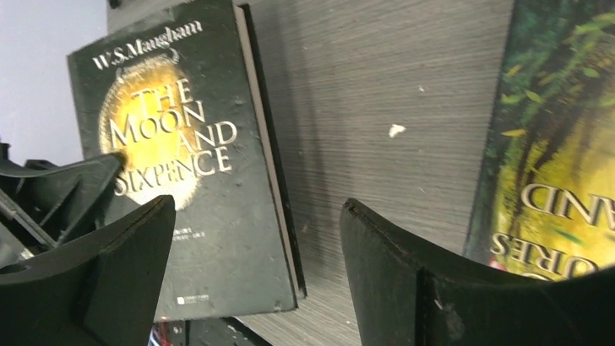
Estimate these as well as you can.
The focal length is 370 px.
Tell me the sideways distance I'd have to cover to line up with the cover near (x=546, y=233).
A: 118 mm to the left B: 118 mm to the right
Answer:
B
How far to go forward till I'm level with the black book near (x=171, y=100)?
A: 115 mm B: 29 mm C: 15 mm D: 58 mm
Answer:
A
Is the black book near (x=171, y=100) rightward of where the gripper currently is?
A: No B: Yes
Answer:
A
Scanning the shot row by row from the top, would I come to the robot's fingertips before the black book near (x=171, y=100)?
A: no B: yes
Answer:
A
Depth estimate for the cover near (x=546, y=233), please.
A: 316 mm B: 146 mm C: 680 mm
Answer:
B
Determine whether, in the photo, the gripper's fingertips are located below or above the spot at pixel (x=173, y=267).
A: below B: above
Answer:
B
